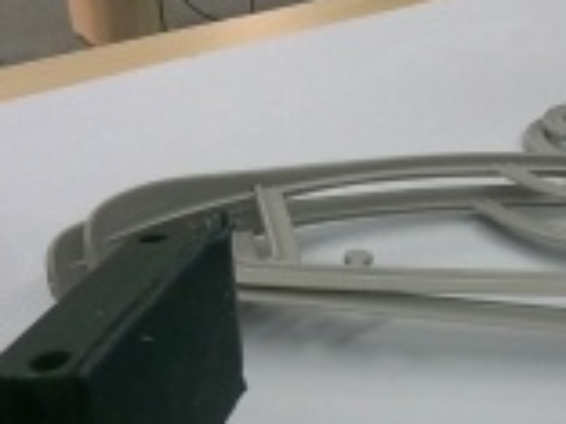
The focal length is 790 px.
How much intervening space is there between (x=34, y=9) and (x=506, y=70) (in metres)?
2.190

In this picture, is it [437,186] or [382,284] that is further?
[437,186]

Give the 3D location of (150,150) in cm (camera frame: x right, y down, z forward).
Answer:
(-6.1, -3.0, 40.8)

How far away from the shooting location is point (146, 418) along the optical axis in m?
0.080

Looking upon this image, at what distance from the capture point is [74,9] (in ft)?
7.361

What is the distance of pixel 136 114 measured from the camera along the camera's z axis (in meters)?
0.441

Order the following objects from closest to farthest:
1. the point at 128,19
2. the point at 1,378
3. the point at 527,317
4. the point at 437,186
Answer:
the point at 1,378 < the point at 527,317 < the point at 437,186 < the point at 128,19

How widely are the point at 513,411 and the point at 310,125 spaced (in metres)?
0.214

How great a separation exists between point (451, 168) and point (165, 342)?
0.861ft

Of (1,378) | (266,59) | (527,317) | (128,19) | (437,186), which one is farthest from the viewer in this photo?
(128,19)

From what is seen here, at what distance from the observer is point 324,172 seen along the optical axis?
32.6cm

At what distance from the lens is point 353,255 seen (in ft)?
1.047

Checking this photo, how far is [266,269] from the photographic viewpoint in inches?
11.01

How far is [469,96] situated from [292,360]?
22.6 centimetres

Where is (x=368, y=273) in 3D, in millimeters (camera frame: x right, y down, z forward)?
(30, 21, 273)

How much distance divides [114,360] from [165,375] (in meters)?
0.010

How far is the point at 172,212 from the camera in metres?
0.315

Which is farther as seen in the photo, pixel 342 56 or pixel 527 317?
pixel 342 56

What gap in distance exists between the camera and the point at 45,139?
42.3 cm

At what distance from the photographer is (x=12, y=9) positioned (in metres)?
2.438

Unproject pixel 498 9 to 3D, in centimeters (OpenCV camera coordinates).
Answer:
(15.8, -15.1, 56.1)

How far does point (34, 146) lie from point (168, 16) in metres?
1.495

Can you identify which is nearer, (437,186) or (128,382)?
(128,382)
